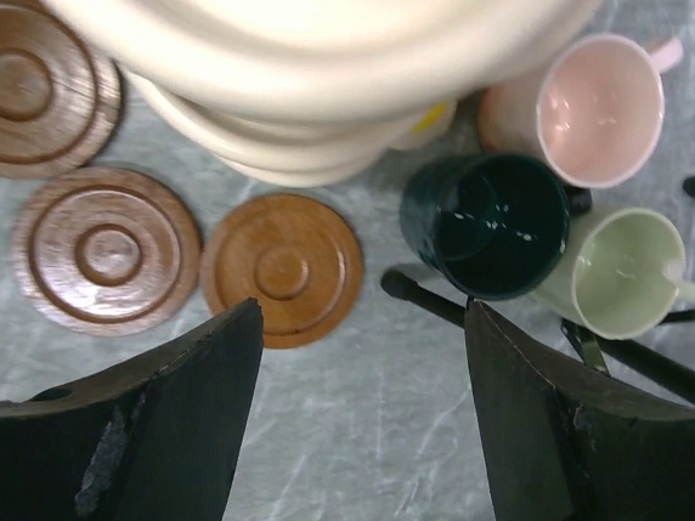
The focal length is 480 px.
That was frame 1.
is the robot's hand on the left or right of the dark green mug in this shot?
left
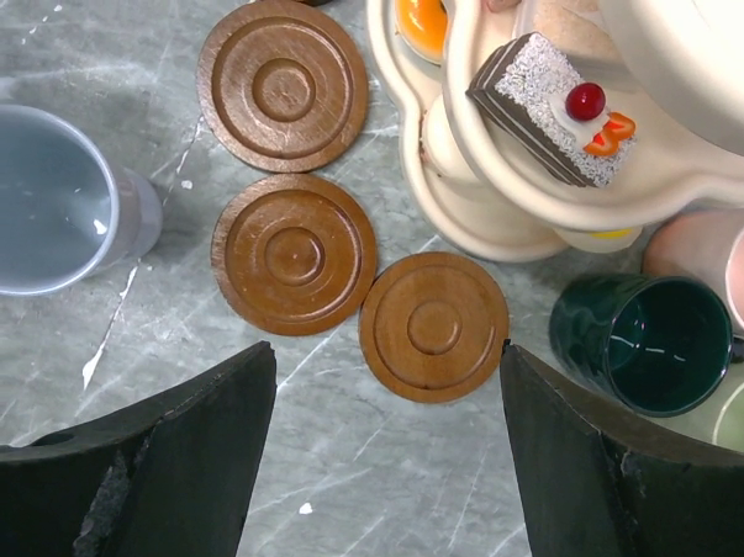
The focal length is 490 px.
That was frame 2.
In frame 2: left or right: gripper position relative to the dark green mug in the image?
left
